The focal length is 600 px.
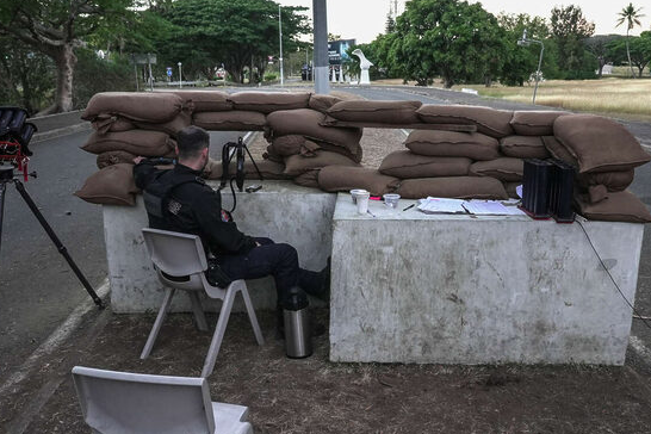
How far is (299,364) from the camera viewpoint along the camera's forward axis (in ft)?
13.5

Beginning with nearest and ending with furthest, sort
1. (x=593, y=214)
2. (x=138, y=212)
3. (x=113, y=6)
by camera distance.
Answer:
(x=593, y=214)
(x=138, y=212)
(x=113, y=6)

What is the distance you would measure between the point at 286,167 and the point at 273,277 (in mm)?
974

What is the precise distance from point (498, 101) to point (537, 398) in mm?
31834

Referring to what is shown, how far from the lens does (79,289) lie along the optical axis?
5.70 m

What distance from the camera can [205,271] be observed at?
12.7 ft

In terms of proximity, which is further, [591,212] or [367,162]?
[367,162]

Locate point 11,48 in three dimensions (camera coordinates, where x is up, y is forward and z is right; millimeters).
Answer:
(6917, 24783, -12874)

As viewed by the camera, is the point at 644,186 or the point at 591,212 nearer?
the point at 591,212

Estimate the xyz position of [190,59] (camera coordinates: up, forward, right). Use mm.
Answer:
(15933, 60510, -13630)

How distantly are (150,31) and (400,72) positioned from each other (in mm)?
37614

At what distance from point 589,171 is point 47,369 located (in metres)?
3.94

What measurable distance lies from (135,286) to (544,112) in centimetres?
355

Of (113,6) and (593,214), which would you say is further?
(113,6)

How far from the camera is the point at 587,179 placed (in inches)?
160

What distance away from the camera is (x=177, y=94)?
503cm

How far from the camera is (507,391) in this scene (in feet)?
12.3

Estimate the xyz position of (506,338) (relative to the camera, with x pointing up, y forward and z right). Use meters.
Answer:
(-0.83, 4.05, 1.24)

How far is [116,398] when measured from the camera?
79.8 inches

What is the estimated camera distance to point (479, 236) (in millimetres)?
3909

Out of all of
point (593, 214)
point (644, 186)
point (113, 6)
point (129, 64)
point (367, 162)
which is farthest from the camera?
point (129, 64)

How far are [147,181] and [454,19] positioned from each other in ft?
184

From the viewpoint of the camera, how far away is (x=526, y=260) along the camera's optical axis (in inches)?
155
